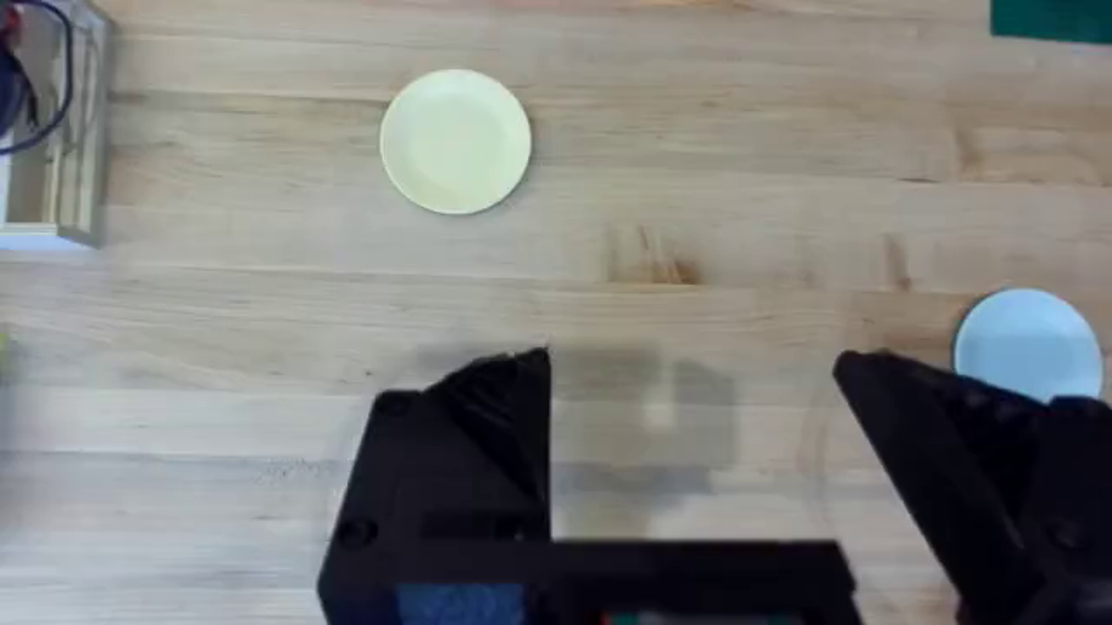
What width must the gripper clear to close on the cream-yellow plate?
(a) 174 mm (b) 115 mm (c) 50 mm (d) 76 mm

(b) 115 mm

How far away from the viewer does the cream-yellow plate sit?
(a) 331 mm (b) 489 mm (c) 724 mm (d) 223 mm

(b) 489 mm

